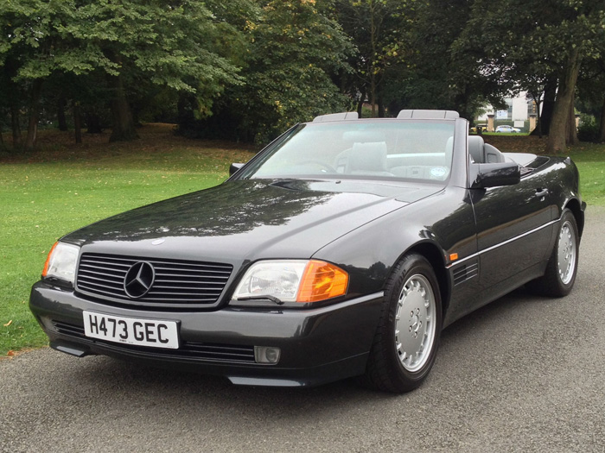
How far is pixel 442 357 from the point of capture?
4.04 metres

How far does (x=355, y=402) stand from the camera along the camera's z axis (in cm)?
331

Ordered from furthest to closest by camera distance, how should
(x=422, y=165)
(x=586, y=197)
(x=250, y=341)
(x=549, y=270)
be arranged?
(x=586, y=197)
(x=549, y=270)
(x=422, y=165)
(x=250, y=341)

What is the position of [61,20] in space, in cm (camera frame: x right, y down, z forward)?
(-816, -700, 2284)

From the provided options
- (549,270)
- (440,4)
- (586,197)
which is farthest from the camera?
(440,4)

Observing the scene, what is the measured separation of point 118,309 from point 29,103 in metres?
29.7

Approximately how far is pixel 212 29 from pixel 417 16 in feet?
37.2

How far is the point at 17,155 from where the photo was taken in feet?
94.0

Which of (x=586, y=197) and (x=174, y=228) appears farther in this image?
(x=586, y=197)

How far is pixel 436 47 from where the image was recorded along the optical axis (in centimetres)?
3123

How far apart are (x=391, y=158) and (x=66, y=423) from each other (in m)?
2.54

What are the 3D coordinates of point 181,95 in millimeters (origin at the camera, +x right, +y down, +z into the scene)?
(-6184, -6690, 34312)

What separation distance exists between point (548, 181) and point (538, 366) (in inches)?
76.3

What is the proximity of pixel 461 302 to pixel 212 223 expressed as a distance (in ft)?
5.17

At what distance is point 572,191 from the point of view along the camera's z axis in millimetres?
5742

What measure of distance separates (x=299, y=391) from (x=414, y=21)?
109 feet

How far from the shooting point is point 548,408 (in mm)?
3234

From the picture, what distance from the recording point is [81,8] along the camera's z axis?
2264cm

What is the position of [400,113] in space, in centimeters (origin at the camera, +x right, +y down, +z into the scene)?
(73, -84, 502)

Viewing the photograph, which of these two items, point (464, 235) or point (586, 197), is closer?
point (464, 235)

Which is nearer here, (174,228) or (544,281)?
(174,228)

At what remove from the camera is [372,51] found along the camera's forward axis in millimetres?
36562

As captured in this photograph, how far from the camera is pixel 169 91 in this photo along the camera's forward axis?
31344mm
